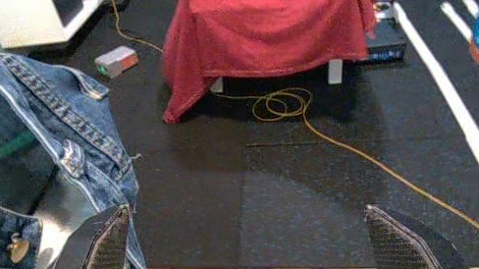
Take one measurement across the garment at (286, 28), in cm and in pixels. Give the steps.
Actual size ≈ 63.0 cm
Endpoints: (169, 28), (371, 28)
Size in pixels = 371 - 169 = 202 px
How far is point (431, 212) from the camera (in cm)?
101.4
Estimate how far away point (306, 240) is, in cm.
101.8
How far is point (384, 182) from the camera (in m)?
1.113
